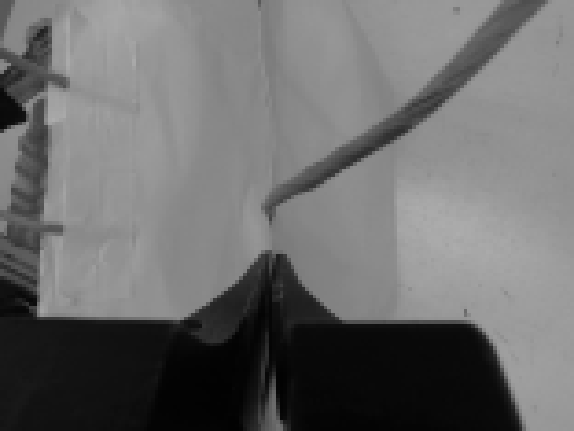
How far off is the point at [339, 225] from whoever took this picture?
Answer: 38.0 centimeters.
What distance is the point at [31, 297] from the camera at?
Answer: 55.7 centimeters.
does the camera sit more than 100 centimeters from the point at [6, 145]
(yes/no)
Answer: No.
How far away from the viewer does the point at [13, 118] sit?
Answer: 35.6 centimeters.
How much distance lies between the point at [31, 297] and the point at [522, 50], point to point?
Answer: 76.0 centimeters.
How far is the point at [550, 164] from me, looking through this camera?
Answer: 37.3 centimeters.
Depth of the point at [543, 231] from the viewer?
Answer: 37.1 centimeters.
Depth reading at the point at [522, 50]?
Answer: 38.7 centimeters.
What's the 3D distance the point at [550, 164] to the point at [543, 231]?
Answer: 7.2 centimeters.
